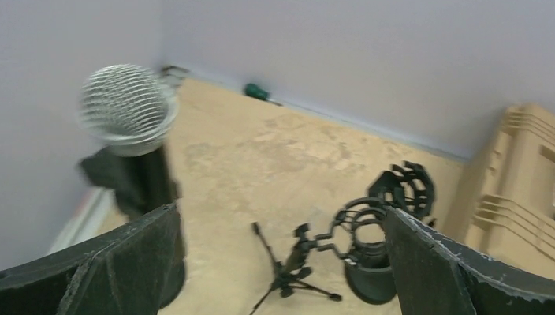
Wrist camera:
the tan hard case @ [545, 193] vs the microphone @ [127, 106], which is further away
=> The tan hard case.
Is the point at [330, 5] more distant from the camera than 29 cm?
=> Yes.
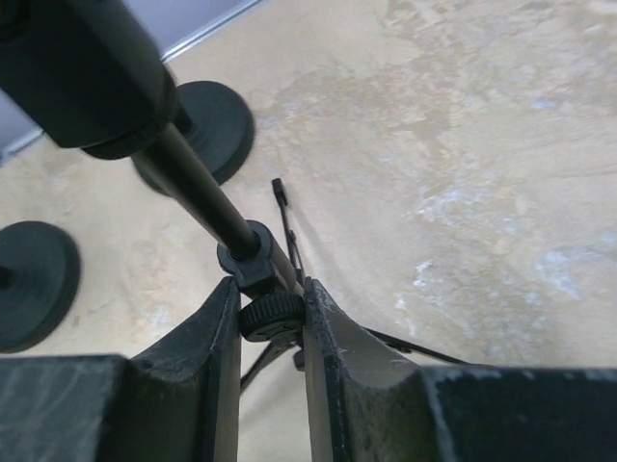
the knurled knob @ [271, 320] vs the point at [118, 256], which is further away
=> The point at [118, 256].
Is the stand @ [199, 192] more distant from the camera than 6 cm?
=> Yes.
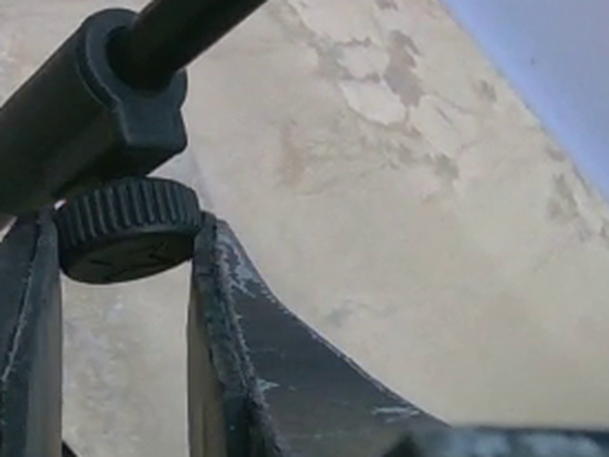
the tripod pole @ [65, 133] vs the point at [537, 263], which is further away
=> The point at [537, 263].
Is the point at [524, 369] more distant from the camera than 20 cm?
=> Yes.
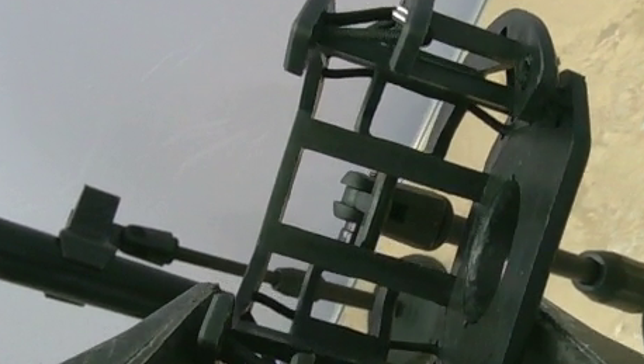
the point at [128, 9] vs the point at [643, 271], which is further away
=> The point at [128, 9].
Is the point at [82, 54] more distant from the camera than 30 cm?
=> Yes.
